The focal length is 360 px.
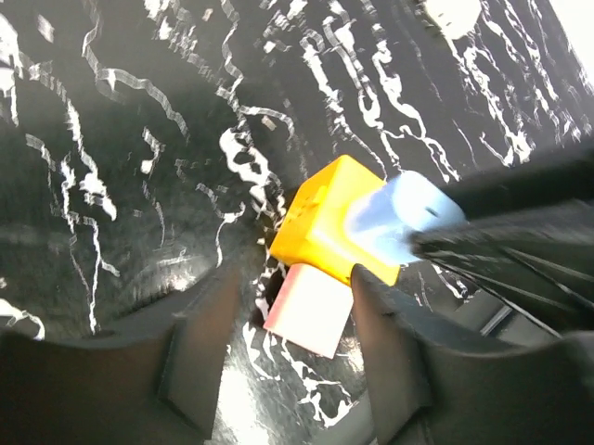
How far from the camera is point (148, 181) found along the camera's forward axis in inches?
8.33

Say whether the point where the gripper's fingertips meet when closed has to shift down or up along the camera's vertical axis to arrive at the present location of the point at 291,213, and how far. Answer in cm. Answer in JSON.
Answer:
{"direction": "up", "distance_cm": 2.7}

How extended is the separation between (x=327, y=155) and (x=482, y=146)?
0.20 meters

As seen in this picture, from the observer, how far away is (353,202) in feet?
0.64

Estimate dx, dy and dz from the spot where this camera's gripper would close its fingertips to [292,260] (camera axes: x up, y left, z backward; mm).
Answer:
(-1, 1, -60)

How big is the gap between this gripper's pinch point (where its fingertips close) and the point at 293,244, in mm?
49

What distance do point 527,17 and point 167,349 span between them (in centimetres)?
61.6

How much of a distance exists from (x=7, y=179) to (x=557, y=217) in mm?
244

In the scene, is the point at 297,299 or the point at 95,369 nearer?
the point at 95,369

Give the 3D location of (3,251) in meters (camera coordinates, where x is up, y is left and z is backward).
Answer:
(-0.012, 0.143, -0.173)

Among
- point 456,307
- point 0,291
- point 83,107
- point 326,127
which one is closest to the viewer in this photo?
point 0,291

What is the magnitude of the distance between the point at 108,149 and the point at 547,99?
51.1 cm

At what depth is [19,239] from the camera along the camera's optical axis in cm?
17.7

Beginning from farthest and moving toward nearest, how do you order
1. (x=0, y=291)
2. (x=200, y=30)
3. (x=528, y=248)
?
1. (x=200, y=30)
2. (x=0, y=291)
3. (x=528, y=248)

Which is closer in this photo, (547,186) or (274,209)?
(547,186)

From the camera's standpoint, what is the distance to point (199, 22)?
0.25 meters

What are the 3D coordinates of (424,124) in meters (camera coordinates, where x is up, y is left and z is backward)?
(0.095, -0.118, -0.337)

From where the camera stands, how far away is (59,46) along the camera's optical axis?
0.20m

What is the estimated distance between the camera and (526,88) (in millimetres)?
441

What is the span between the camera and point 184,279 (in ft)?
0.69

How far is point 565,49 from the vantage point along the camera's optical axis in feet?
1.69

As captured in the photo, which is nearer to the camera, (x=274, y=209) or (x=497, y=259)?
(x=497, y=259)

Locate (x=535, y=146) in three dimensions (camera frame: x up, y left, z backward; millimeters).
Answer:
(94, -278, -421)

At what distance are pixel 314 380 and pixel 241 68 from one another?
0.22 metres

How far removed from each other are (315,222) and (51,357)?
15.1cm

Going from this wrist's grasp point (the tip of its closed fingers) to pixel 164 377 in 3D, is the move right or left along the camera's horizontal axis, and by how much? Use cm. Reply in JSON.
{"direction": "left", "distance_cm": 2.3}

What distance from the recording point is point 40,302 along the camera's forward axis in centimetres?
17.5
